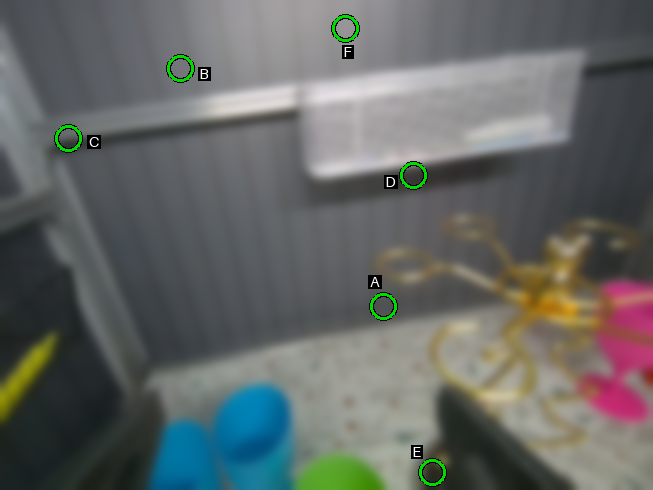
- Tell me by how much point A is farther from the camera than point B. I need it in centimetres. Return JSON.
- {"result_cm": 25.5}
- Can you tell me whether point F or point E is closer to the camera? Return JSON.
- {"result": "point E"}
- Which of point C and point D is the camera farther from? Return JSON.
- {"result": "point D"}
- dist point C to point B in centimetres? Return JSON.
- {"result_cm": 20.2}
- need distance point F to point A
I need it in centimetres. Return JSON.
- {"result_cm": 51.8}
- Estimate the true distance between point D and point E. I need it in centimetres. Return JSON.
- {"result_cm": 44.2}
